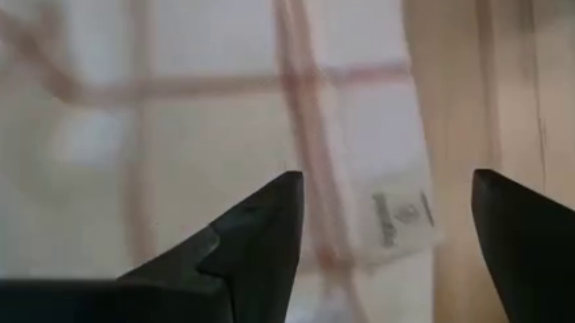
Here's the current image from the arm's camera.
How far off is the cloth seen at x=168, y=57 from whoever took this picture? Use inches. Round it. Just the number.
6

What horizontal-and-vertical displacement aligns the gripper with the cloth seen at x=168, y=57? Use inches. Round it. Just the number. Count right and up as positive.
-3, +1

